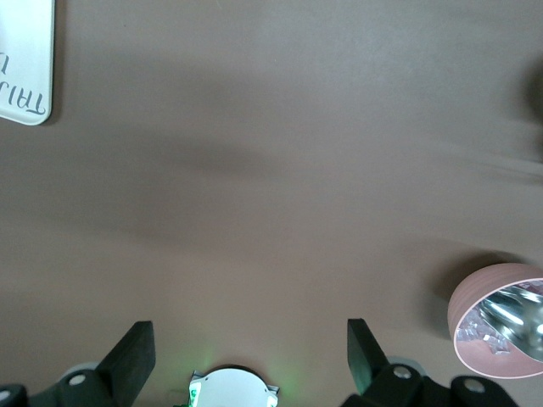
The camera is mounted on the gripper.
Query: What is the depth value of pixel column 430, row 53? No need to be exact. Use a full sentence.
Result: The camera sees pixel column 430, row 53 at a depth of 17 inches.
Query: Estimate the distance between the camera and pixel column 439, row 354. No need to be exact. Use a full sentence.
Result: As far as I can tell, pixel column 439, row 354 is 25 inches from the camera.
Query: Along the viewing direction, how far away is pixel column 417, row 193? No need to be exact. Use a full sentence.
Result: The distance from the camera to pixel column 417, row 193 is 20 inches.
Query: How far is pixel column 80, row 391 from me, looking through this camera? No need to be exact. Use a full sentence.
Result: The distance from the camera to pixel column 80, row 391 is 4 inches.
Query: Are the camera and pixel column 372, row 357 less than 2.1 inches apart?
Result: no
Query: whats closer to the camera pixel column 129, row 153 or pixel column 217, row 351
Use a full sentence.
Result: When pixel column 129, row 153 and pixel column 217, row 351 are compared by distance to the camera, the closer is pixel column 129, row 153.
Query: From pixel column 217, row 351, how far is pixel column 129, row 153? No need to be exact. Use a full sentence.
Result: The Euclidean distance from pixel column 217, row 351 to pixel column 129, row 153 measures 16 inches.
